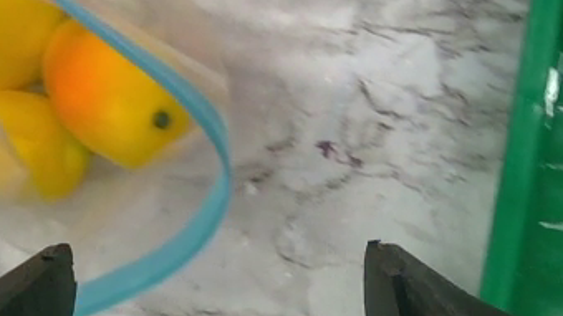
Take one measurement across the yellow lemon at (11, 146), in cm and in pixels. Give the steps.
Real span ≈ 5.4 cm
Opposite edges: (10, 198), (14, 92)
Span in pixels = √((14 - 10)² + (198 - 92)²) = 106 px
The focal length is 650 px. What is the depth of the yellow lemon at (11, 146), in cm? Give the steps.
Depth = focal length · real span / span in pixels = 650 · 5.4 / 106 = 33.1 cm
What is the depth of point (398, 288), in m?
0.12
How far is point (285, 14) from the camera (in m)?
0.33
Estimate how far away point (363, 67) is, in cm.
32.1
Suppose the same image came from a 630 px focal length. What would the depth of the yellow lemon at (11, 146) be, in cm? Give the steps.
Depth = focal length · real span / span in pixels = 630 · 5.4 / 106 = 32.1 cm
